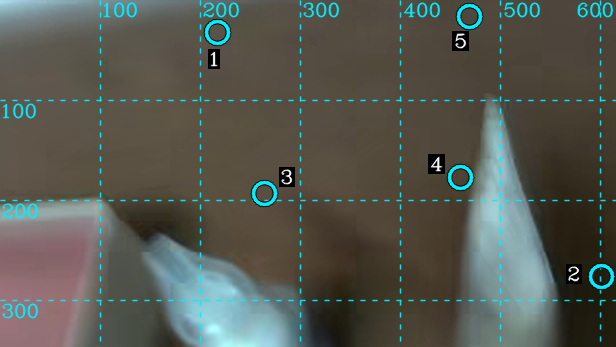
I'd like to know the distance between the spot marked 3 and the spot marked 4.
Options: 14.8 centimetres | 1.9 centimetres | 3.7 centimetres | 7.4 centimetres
14.8 centimetres
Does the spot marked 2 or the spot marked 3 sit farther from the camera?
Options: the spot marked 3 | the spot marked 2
the spot marked 3
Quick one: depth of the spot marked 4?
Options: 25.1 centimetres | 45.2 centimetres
45.2 centimetres
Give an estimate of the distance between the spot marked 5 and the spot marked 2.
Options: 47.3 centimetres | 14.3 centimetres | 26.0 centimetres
26.0 centimetres
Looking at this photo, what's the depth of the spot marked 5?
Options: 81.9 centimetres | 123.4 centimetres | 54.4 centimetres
54.4 centimetres
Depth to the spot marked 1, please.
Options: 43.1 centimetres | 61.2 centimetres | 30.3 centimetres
61.2 centimetres
